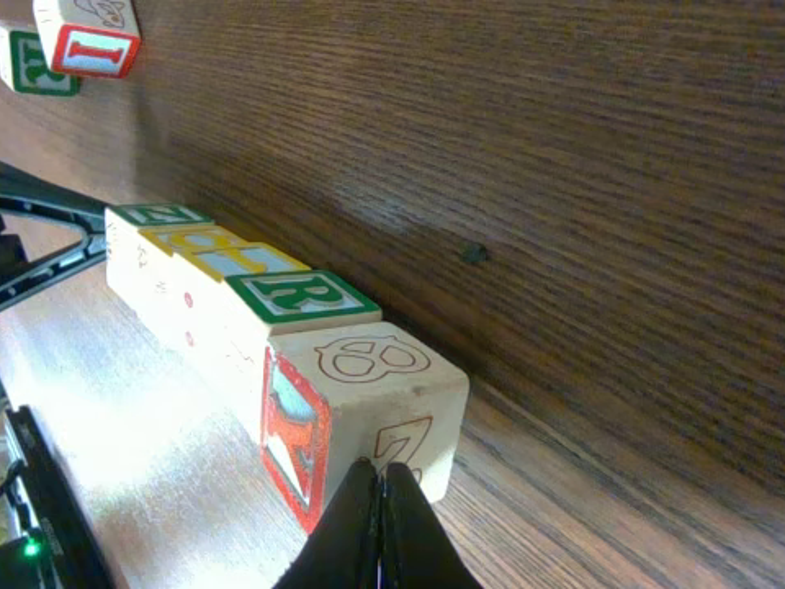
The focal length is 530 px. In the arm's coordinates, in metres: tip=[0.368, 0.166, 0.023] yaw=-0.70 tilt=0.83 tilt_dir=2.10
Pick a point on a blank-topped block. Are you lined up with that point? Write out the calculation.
Blank-topped block: pixel (365, 395)
Where the gripper would land if lowered straight down: (447, 450)
Offset right in the picture ≈ -0.002 m
Offset up in the picture ≈ 0.017 m
Picture right, in the arm's axes = (cos(yaw), sin(yaw)) = (cos(-0.70), sin(-0.70)) = (0.765, -0.644)
Picture up, in the arm's axes = (-sin(yaw), cos(yaw)) = (0.644, 0.765)
Move = offset right · picture right + offset up · picture up = -0.002 · (0.765, -0.644) + 0.017 · (0.644, 0.765) = (0.009, 0.014) m
Goal = tip + move = (0.368, 0.166) + (0.009, 0.014) = (0.377, 0.180) m
Length of the move = √(0.009² + 0.014²) = 0.017 m
Lined up (within 0.02 m)? 0.017 < 0.02, so yes
